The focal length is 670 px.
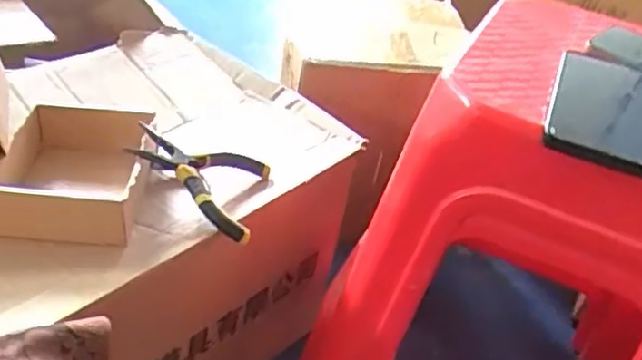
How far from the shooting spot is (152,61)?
2.792ft

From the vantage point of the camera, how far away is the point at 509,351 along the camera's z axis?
94.8 centimetres

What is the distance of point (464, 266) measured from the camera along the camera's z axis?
1.088m

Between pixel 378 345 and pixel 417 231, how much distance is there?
14.1 cm

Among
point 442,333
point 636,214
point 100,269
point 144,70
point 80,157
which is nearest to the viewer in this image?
point 636,214

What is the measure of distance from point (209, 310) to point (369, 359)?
0.569 feet

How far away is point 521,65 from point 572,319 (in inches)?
22.27

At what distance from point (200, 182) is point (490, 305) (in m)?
0.558

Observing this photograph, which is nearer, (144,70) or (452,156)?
(452,156)

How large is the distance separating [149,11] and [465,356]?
2.672 ft

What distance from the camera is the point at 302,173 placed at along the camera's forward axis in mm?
742

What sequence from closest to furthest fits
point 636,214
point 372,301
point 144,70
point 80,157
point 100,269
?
1. point 636,214
2. point 100,269
3. point 372,301
4. point 80,157
5. point 144,70

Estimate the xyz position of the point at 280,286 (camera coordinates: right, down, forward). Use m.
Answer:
(-0.050, 0.130, 0.808)

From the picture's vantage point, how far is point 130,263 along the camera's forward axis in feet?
1.911

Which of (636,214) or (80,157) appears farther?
(80,157)

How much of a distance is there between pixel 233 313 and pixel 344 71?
388mm

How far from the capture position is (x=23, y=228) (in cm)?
59.0

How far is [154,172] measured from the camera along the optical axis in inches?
26.99

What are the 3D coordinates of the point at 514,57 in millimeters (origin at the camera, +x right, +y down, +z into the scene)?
(176, -111, 627)

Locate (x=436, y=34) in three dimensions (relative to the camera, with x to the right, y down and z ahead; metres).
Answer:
(0.175, -0.223, 1.047)

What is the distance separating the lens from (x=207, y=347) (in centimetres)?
73.0

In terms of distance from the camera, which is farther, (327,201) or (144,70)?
(144,70)

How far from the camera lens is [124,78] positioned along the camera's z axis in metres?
0.840
